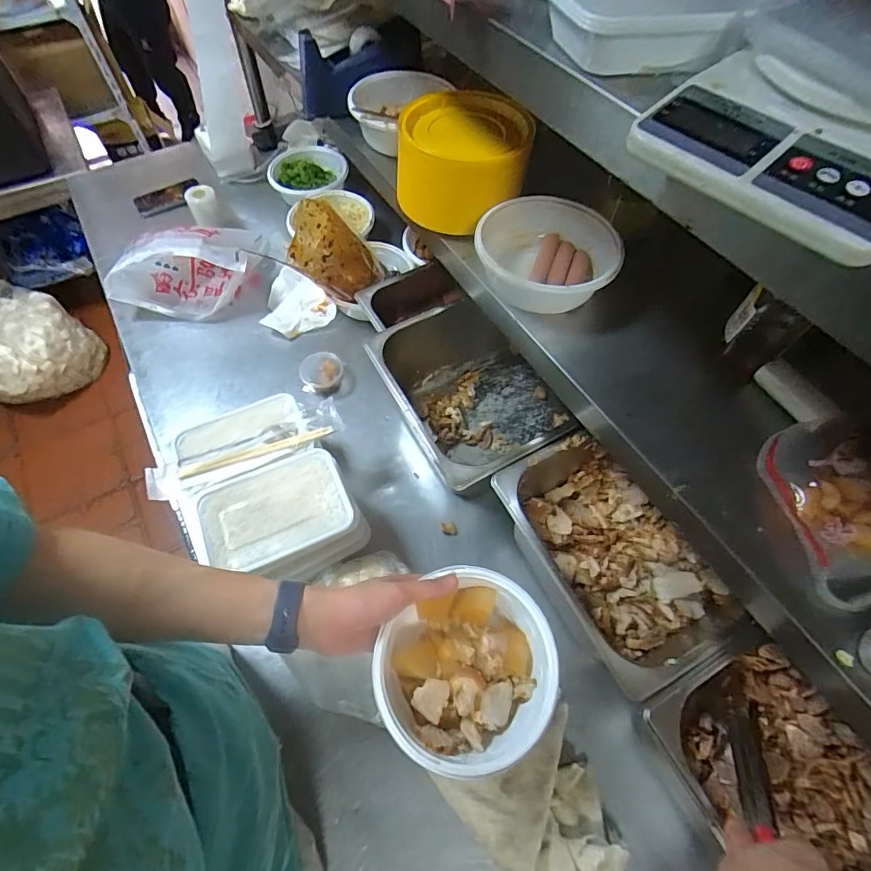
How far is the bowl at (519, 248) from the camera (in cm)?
56.6
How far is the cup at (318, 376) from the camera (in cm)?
77.4
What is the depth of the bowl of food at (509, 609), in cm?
44.1
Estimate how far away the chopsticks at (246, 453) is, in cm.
59.6
